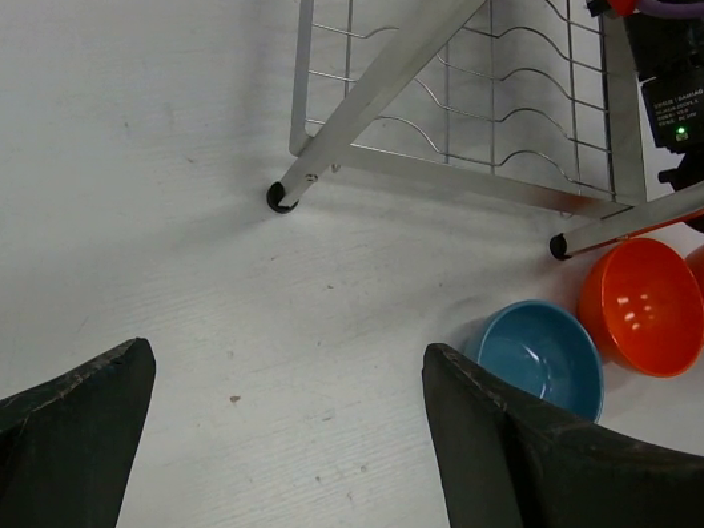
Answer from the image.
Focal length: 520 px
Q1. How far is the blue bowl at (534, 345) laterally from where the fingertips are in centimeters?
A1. Measured sideways from the fingers, the position of the blue bowl is 19.0cm right.

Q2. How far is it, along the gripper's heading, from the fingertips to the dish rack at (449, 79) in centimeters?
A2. Projected onto the approach axis, the distance from the fingertips to the dish rack comes to 35.4cm.

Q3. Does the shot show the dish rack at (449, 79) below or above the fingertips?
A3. The dish rack at (449, 79) appears above the fingertips in the shot.

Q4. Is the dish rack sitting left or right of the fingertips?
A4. Horizontally, the dish rack is offset from the gripper to the right.

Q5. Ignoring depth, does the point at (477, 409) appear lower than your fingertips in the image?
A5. Yes.

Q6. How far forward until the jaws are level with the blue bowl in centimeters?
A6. Depth-wise, along the approach, the blue bowl lies in front of the fingers by 15.6cm.

